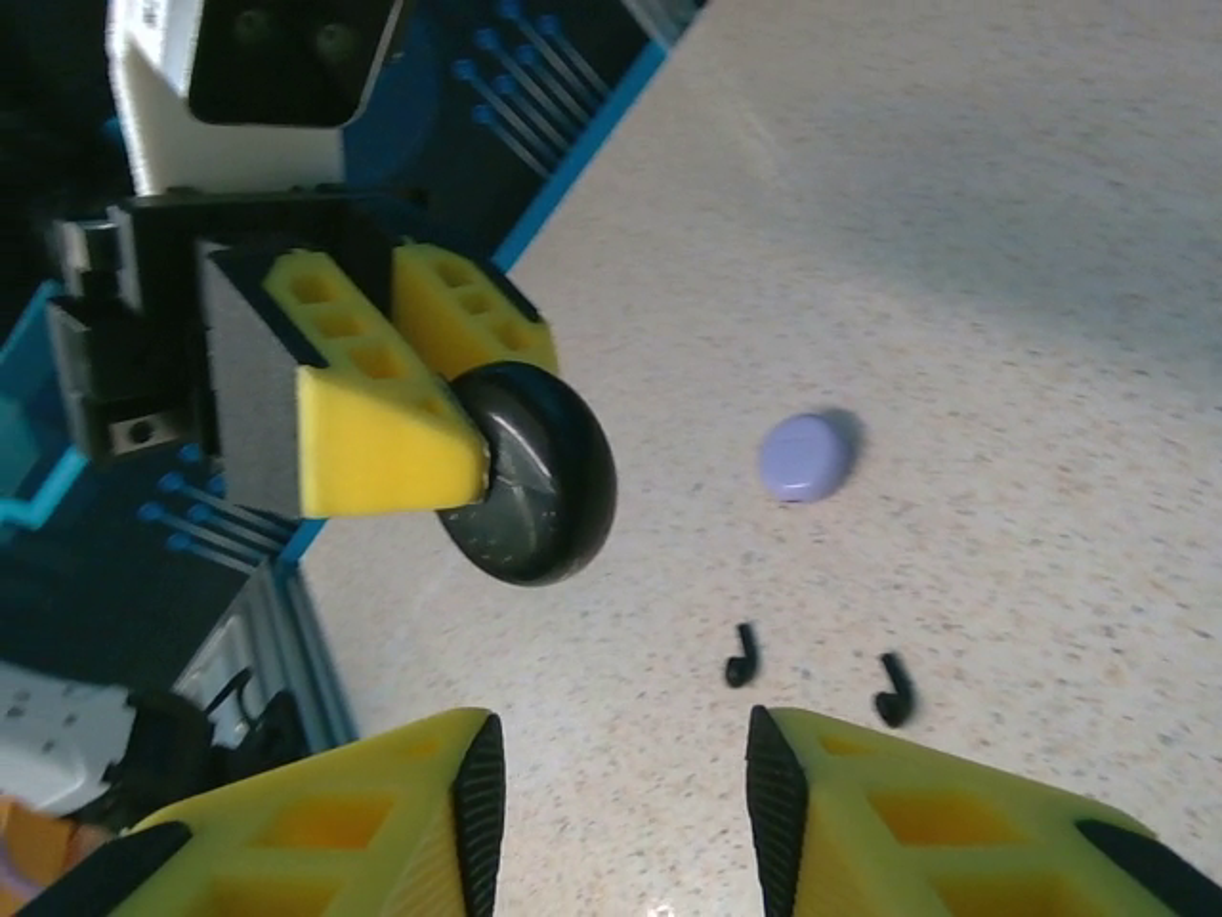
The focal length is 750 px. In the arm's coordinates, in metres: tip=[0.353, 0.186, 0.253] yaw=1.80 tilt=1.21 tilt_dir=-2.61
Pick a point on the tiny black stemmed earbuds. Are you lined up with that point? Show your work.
Tiny black stemmed earbuds: pixel (743, 658)
Going straight down, the gripper lands at: (1075, 915)
Gap right in the image ≈ -0.110 m
Gap up in the image ≈ 0.117 m
Image right, in the arm's axes = (cos(yaw), sin(yaw)) = (cos(1.80), sin(1.80)) = (-0.227, 0.974)
Image up, in the arm's axes = (-sin(yaw), cos(yaw)) = (-0.974, -0.227)
Move = gap right × image right + gap up × image up = -0.110 × (-0.227, 0.974) + 0.117 × (-0.974, -0.227) = (-0.089, -0.134) m
Target = tip + move = (0.353, 0.186) + (-0.089, -0.134) = (0.264, 0.052) m
Distance to move = √((-0.089)² + (-0.134)²) = 0.161 m
Lined up (within 0.02 m)? 0.161 ≥ 0.02, so no
